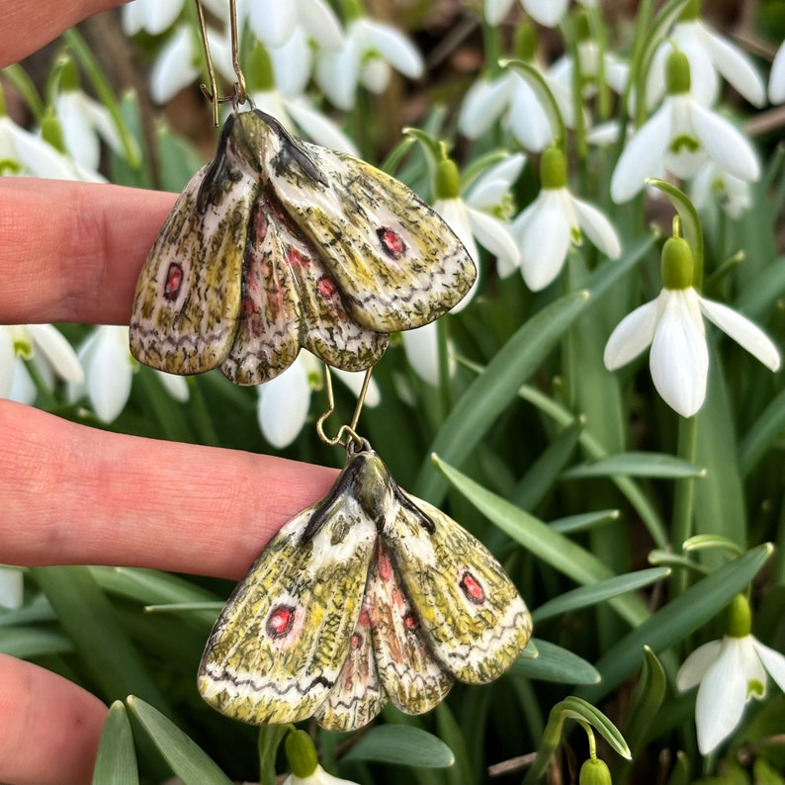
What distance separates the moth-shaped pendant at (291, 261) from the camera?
203 millimetres
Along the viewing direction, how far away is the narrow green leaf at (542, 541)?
239 millimetres
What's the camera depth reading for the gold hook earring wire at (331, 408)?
215 millimetres
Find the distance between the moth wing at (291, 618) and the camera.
206 millimetres
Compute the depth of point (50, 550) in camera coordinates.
219 millimetres
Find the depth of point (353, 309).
203 millimetres
